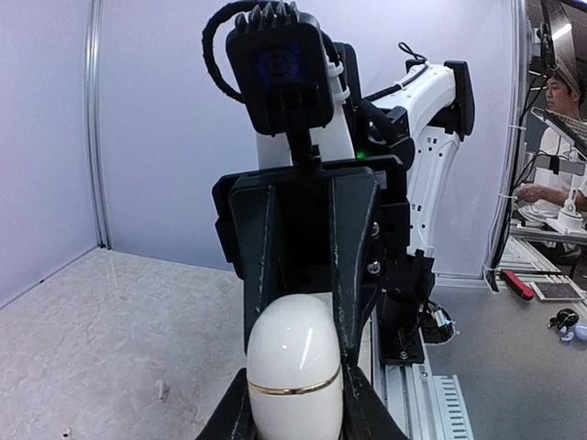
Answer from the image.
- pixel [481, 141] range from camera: 59.5 cm
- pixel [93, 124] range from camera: 72.5 cm
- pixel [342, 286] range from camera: 10.3 cm
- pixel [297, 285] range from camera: 16.0 cm
